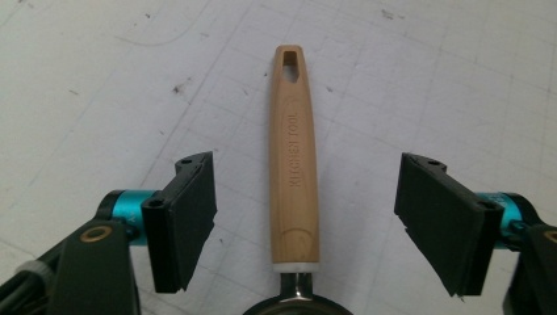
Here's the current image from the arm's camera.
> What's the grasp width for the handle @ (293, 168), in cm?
2.2
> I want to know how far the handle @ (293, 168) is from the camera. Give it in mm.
135
